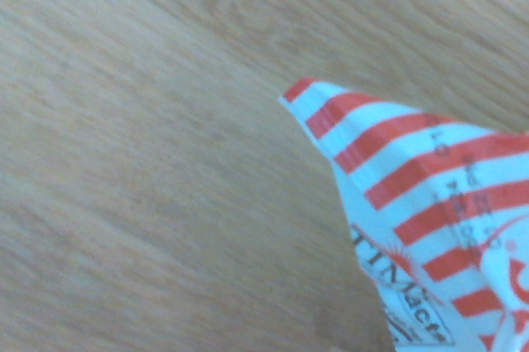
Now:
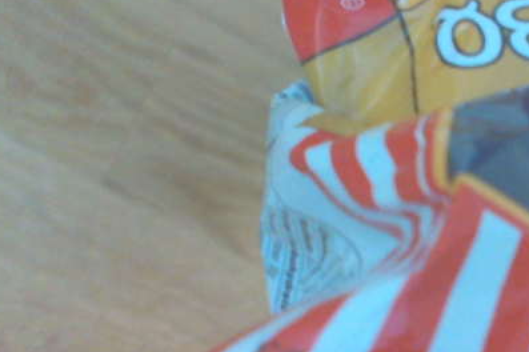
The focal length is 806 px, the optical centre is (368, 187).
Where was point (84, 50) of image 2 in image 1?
[390, 36]
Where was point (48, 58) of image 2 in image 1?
[360, 44]
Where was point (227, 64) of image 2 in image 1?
[513, 51]
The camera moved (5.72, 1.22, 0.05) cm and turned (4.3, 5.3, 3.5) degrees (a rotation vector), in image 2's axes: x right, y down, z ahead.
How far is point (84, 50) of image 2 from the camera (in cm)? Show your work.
Same point in image 1: (390, 36)
Lens distortion: small
Without the rotation = (390, 36) rotated by (-4.3, -5.3, -3.5) degrees = (308, 99)
Disparity in x = 308 − 84 = 224 px
Pixels from centre = 308 − 368 = -60 px
Depth = (focal length × move right − pixels from centre × move ahead) / disparity = (806 × 5.72 − (-60) × 0.05) / 224 = (4610.32 − (-3)) / 224 = 4613.32 / 224 = 20.6 cm
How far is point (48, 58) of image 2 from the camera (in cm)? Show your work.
Same point in image 1: (360, 44)
Lens distortion: small
Without the rotation = (360, 44) rotated by (-4.3, -5.3, -3.5) degrees = (279, 108)
Disparity in x = 279 − 48 = 231 px
Pixels from centre = 279 − 368 = -89 px
Depth = (focal length × move right − pixels from centre × move ahead) / disparity = (806 × 5.72 − (-89) × 0.05) / 231 = (4610.32 − (-4.45)) / 231 = 4614.77 / 231 = 20.0 cm
